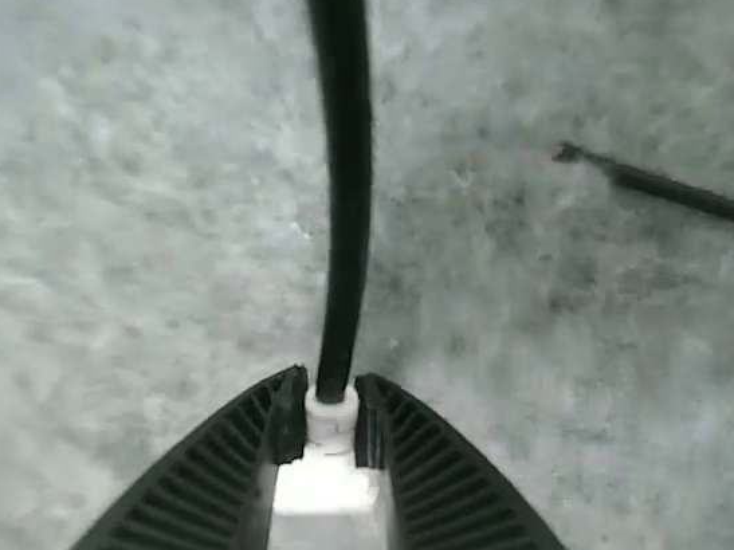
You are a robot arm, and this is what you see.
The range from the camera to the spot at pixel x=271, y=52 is 12.6 cm.
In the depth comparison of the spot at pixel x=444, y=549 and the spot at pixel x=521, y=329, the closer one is the spot at pixel x=444, y=549.
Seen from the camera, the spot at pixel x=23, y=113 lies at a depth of 13.3 cm.
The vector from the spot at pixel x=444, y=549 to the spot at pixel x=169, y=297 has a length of 8.5 cm.
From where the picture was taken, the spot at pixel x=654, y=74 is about 12.1 cm away.
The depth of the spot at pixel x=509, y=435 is 13.8 cm.
